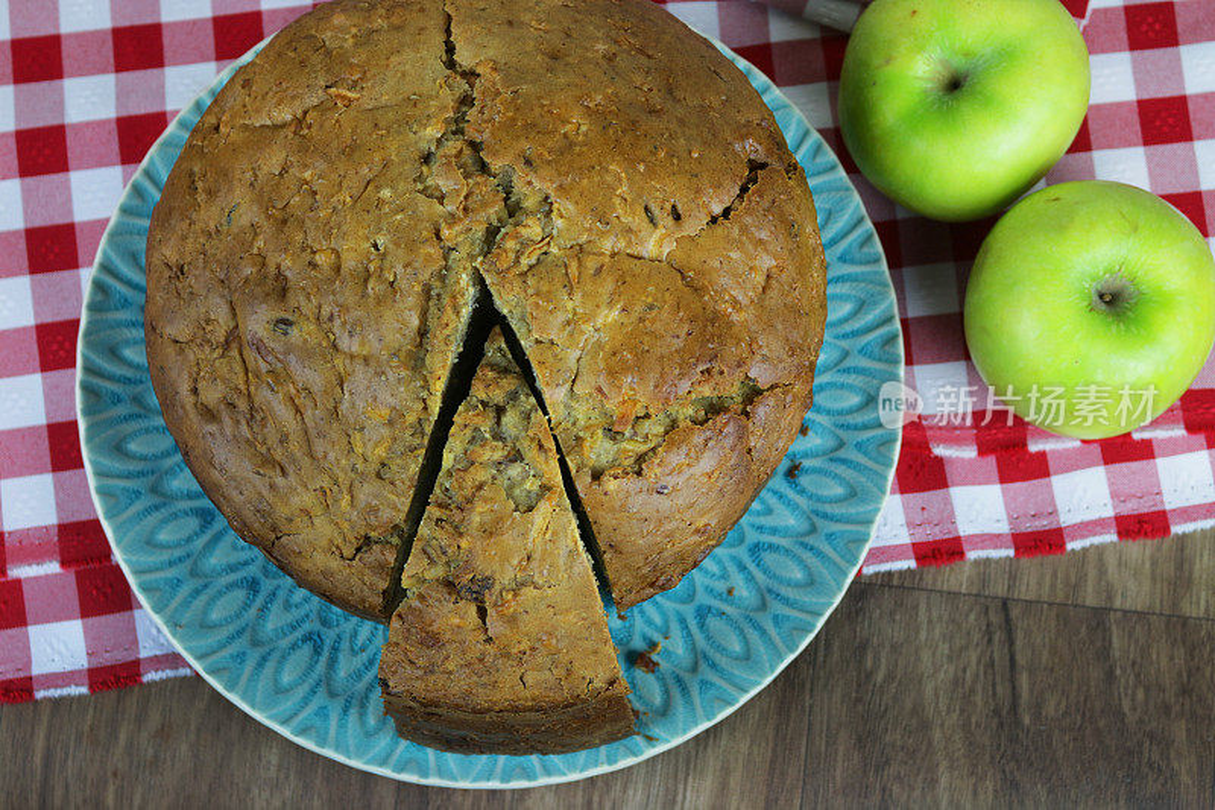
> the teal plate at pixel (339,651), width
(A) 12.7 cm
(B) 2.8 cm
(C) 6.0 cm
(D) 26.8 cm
D
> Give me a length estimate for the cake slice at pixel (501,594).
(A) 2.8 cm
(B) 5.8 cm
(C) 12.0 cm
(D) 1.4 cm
C
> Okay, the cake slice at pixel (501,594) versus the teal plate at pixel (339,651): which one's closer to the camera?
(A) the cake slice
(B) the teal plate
A
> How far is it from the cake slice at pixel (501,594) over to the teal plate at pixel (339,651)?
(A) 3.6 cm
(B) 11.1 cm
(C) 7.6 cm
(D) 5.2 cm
B
